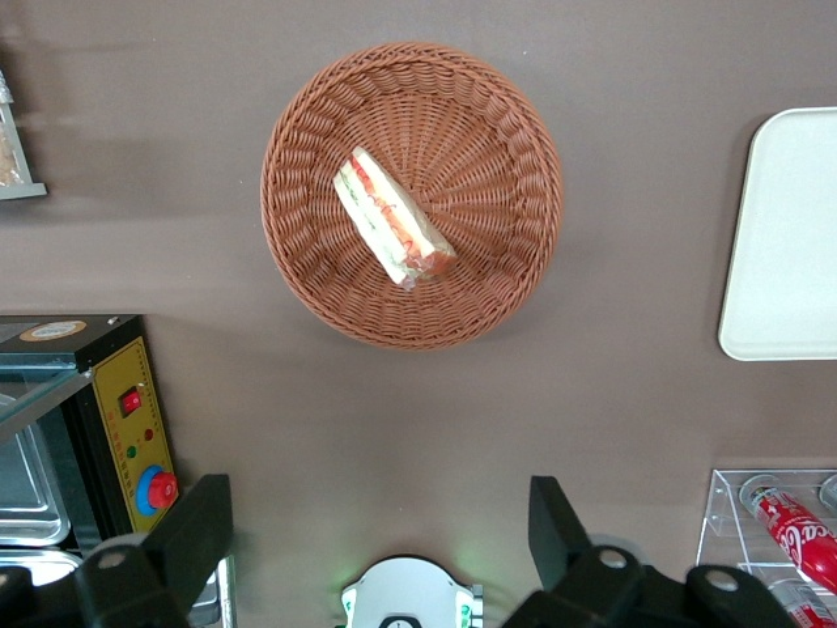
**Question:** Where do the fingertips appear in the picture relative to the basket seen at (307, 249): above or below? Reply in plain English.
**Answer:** In the picture, the fingertips are below the basket seen at (307, 249).

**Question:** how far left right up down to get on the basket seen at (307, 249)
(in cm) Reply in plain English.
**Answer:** The alignment correction needed for the basket in the gripper's frame is 10.7 cm left and 6.5 cm up.

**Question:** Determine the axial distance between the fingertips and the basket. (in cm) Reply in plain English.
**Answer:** Measured along the approach axis, the fingertips are short of the basket by 39.3 cm.

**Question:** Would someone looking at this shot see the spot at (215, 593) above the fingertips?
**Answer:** No.

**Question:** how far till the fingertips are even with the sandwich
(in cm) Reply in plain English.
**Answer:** The forward distance from the fingertips along the gripper's axis to the sandwich is 30.8 cm.

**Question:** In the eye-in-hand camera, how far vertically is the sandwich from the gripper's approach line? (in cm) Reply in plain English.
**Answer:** In the gripper frame, the vertical correction needed to align with the sandwich is 9.3 cm up.

